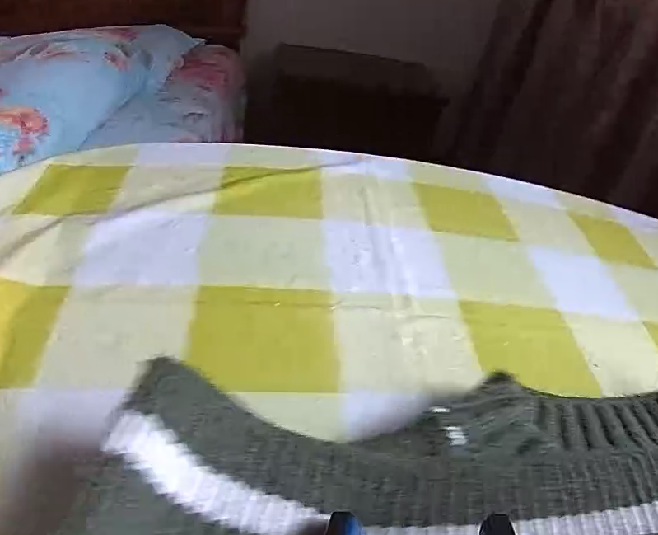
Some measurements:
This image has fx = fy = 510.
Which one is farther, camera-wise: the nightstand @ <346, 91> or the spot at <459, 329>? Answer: nightstand @ <346, 91>
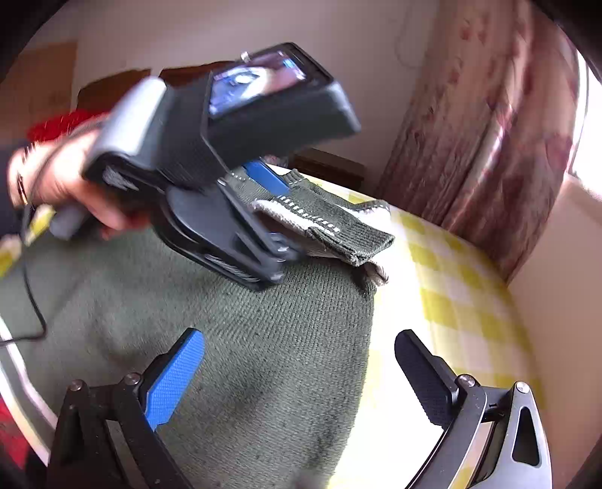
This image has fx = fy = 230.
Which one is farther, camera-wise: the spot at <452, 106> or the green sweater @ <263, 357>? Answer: spot at <452, 106>
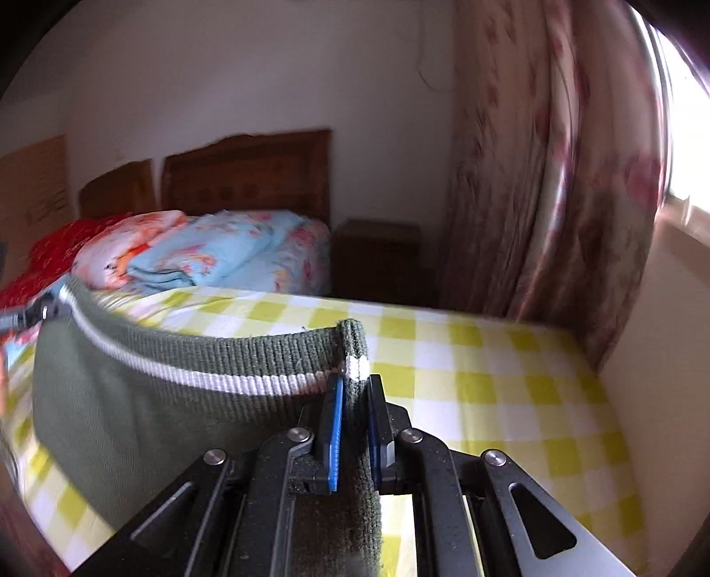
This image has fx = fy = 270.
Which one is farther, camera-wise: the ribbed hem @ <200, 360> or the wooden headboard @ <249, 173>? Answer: wooden headboard
